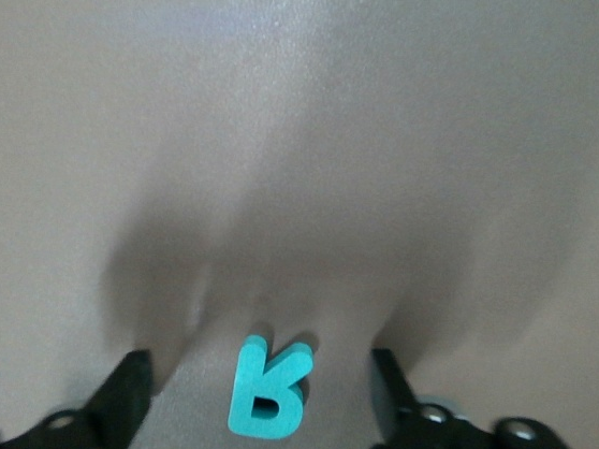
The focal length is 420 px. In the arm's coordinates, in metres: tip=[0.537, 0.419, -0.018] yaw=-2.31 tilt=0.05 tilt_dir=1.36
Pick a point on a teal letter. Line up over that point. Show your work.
Teal letter: pixel (267, 405)
Spot straight below the gripper: (260, 359)
Gap right in the picture ≈ 0.004 m
Gap up in the picture ≈ -0.010 m
Picture right, in the arm's axes = (cos(yaw), sin(yaw)) = (cos(-2.31), sin(-2.31)) = (-0.674, -0.739)
Picture up, in the arm's axes = (-sin(yaw), cos(yaw)) = (0.739, -0.674)
Move = gap right × picture right + gap up × picture up = 0.004 × (-0.674, -0.739) + (-0.010) × (0.739, -0.674) = (-0.010, 0.004) m
Goal = tip + move = (0.537, 0.419) + (-0.010, 0.004) = (0.527, 0.423) m
Length of the move = √((-0.010)² + 0.004²) = 0.011 m
Lined up before the move (within 0.02 m)? 0.011 < 0.02, so yes
